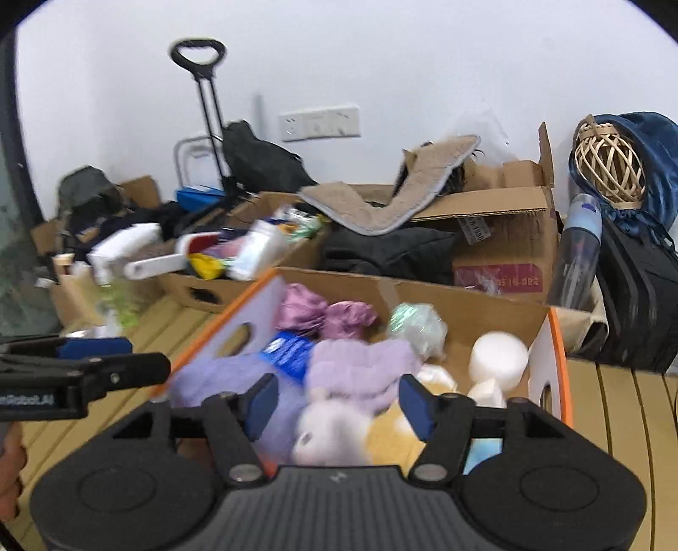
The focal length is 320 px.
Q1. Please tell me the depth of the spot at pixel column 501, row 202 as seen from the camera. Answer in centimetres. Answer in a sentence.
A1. The spot at pixel column 501, row 202 has a depth from the camera of 36.4cm.

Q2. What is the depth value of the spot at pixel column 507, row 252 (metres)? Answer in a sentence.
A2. The distance from the camera to the spot at pixel column 507, row 252 is 0.426m.

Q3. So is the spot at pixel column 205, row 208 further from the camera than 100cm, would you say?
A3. No

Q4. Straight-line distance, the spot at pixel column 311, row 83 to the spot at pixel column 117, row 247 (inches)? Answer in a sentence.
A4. Measured point to point, the spot at pixel column 311, row 83 and the spot at pixel column 117, row 247 are 26.6in apart.

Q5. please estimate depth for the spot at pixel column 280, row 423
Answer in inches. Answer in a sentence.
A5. From the viewpoint of this photo, the spot at pixel column 280, row 423 is 9.2in away.

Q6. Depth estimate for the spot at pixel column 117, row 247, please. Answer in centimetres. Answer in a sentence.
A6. The camera sees the spot at pixel column 117, row 247 at a depth of 41.6cm.

